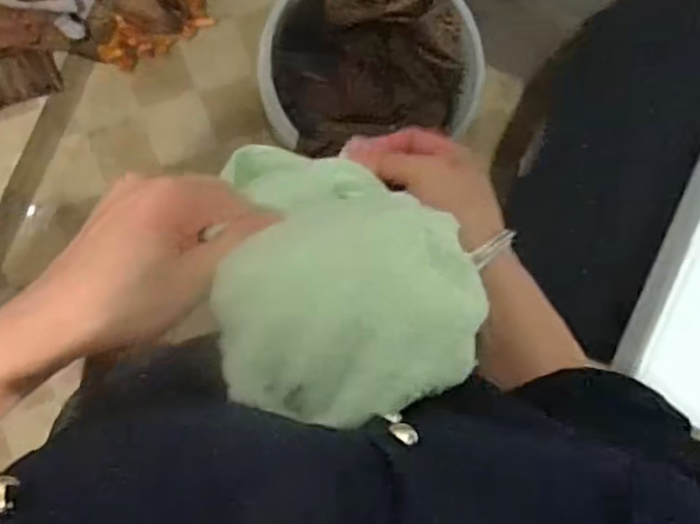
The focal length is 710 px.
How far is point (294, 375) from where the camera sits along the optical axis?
315 mm

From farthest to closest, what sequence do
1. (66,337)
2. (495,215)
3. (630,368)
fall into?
(630,368) → (495,215) → (66,337)

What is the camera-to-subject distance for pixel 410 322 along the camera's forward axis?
0.308 metres

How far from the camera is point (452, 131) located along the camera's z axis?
1030mm

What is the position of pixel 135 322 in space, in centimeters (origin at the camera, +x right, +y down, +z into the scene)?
(-9.8, 2.8, 32.1)

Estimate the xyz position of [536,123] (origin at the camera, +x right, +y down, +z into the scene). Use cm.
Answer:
(26.3, -19.5, 101.0)

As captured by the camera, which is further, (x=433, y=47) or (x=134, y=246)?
(x=433, y=47)

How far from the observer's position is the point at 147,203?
327mm

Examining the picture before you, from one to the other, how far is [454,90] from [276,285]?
0.775 meters

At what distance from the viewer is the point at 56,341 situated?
308 millimetres

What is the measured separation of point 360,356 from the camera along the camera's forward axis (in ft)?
1.015

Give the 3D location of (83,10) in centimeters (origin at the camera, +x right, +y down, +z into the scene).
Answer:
(-36.4, -34.5, 95.5)

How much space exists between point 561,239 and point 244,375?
2.315 ft

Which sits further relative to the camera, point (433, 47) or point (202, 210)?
point (433, 47)

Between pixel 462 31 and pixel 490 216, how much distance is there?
0.643m

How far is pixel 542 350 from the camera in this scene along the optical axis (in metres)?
0.376

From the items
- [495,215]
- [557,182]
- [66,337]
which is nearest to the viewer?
[66,337]

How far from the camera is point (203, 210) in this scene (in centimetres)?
33.8

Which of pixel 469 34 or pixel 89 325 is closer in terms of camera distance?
pixel 89 325

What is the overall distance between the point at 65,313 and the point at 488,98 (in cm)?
111.4

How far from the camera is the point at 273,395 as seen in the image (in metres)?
0.322

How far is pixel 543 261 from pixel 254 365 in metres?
0.725

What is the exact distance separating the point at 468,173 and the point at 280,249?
16.2 cm
